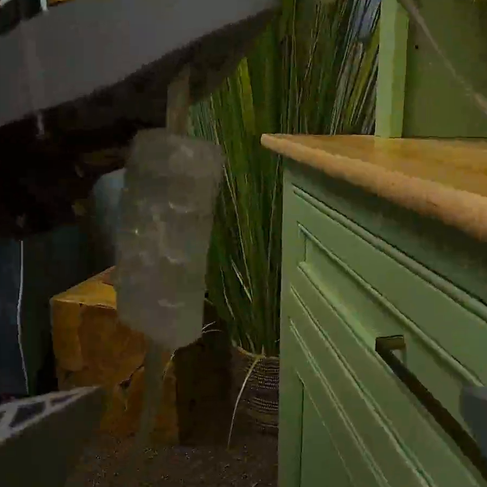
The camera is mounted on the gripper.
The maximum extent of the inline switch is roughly six centimetres.
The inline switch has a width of three centimetres.
